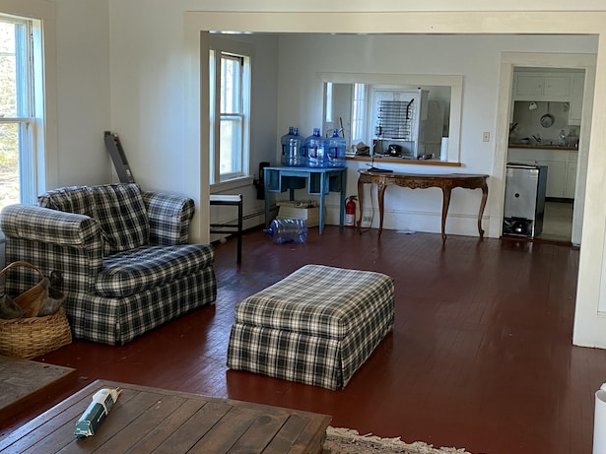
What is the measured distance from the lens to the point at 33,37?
475cm

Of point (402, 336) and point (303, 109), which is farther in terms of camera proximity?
point (303, 109)

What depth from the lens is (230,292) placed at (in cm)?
547

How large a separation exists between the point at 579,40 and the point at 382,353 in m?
5.00

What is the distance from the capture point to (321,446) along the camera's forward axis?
2487 mm

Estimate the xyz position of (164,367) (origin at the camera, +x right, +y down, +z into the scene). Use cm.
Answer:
(-76, 77, 393)

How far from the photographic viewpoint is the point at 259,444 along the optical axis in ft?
7.42

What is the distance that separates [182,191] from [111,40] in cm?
125

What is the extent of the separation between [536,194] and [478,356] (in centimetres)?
443

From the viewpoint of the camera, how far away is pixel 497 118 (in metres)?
8.06

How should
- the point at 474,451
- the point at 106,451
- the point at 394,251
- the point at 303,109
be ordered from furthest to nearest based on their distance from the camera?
the point at 303,109 > the point at 394,251 > the point at 474,451 > the point at 106,451

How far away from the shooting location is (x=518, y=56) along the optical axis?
25.8ft

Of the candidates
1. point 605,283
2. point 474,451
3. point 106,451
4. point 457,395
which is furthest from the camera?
point 605,283

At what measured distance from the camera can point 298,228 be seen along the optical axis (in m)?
7.70

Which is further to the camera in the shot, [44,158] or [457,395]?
[44,158]

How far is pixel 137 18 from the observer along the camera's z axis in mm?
5355

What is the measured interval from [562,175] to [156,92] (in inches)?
314

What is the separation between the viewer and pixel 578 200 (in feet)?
24.9

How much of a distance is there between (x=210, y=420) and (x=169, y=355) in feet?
5.80

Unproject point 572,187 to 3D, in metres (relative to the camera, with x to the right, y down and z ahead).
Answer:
(4.26, -0.62, 11.41)

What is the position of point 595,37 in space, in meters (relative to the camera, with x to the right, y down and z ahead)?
(3.02, -1.95, 7.45)

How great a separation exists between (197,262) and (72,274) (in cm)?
86

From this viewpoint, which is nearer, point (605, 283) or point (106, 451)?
point (106, 451)
